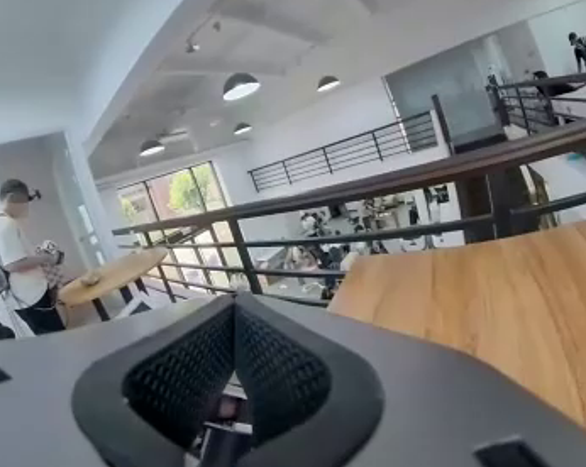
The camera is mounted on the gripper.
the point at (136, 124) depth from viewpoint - 14 feet
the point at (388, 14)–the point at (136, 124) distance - 19 feet
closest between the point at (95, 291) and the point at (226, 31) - the point at (95, 291)
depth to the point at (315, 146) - 19 feet
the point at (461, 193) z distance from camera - 11 feet
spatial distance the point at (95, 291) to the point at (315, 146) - 18 feet
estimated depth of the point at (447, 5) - 11 feet
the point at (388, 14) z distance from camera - 13 feet
